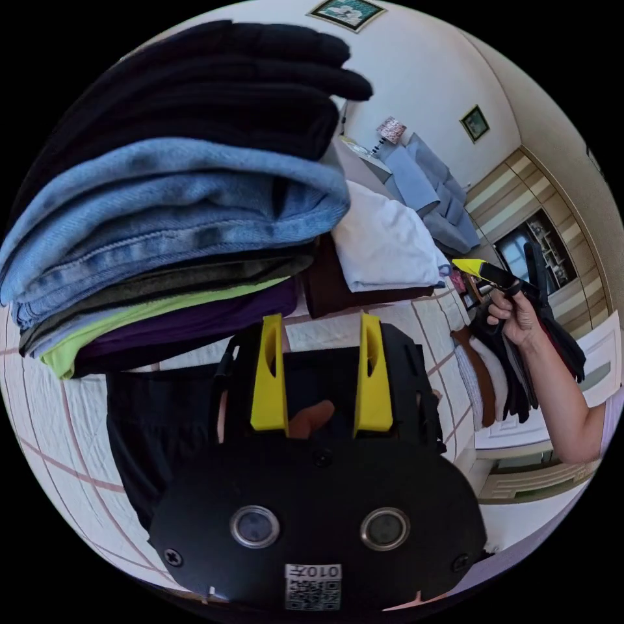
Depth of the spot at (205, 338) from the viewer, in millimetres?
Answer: That's 257 millimetres.
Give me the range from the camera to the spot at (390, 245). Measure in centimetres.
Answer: 33.0 centimetres, roughly.
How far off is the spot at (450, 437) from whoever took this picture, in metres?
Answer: Around 0.410 metres.
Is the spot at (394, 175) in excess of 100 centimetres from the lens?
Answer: Yep.
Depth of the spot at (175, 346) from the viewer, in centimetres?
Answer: About 23.1 centimetres from the camera.
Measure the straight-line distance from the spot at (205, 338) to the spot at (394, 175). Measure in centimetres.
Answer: They're about 241.5 centimetres apart.
